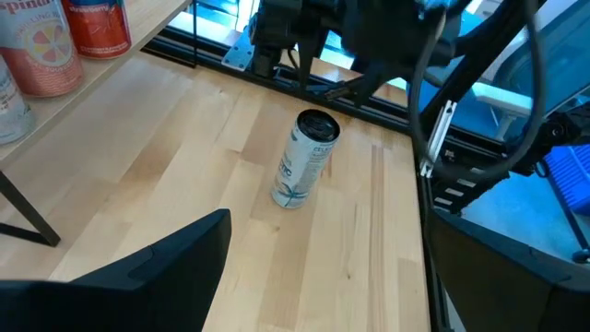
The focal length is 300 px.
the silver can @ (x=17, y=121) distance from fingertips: 28.7 centimeters
